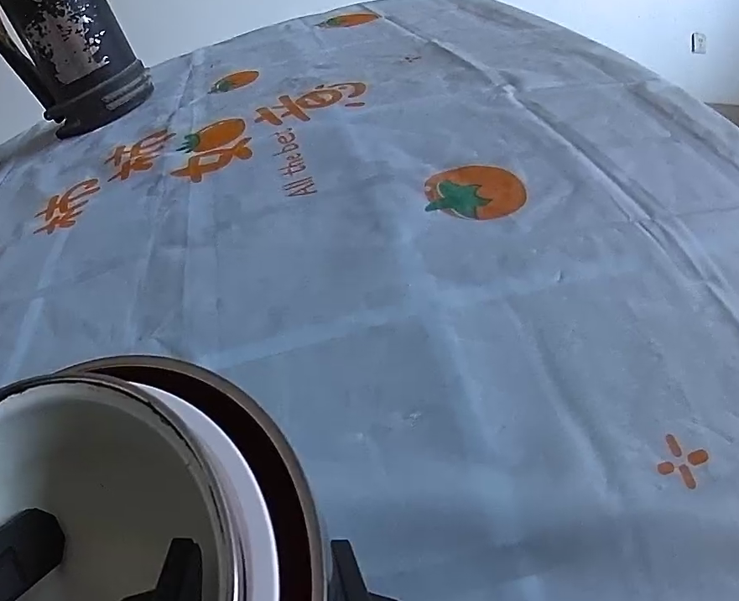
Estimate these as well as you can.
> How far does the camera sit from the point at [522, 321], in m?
Maybe 0.192 m.
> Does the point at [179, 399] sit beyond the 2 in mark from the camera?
Yes
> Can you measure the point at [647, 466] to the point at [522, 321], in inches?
It comes to 2.8 in.
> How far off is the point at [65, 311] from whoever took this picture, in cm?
It's about 25.1 cm away.
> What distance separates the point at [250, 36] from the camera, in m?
Roughly 0.670 m.
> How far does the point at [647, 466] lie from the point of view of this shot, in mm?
I'd estimate 143 mm.
